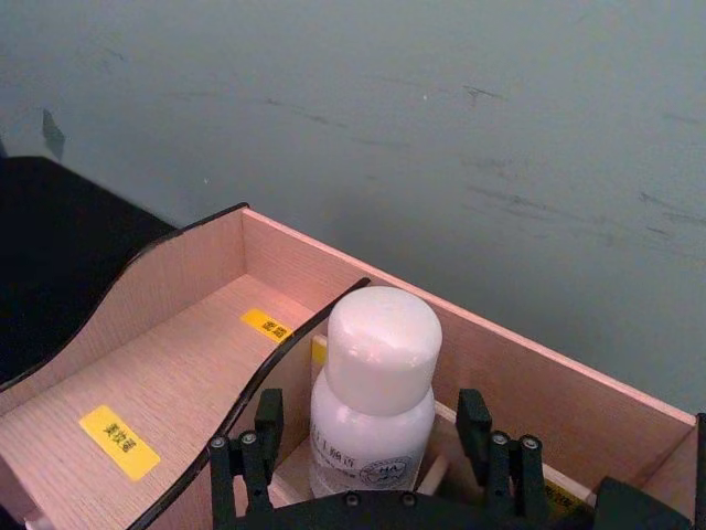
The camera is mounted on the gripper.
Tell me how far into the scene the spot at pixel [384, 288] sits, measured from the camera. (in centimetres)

~15.7 cm.

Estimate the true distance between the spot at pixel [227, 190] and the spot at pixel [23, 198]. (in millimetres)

~323 mm.

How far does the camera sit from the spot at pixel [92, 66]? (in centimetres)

~49.2 cm.

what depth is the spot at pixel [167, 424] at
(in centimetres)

~21.8 cm.

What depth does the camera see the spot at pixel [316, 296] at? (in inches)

~11.3 in.

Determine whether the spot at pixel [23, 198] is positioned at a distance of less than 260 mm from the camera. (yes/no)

No.

